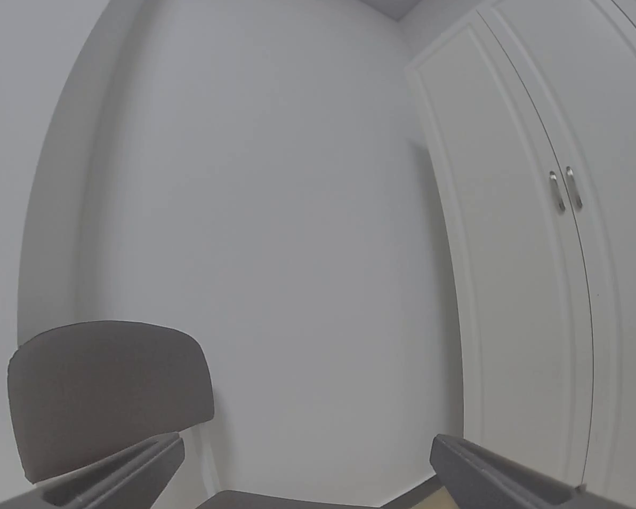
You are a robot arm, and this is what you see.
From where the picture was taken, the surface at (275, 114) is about 0.938 metres away.
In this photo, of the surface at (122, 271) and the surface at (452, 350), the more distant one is the surface at (452, 350).
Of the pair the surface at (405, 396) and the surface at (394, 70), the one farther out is the surface at (394, 70).
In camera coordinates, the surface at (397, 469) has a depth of 0.818 metres.
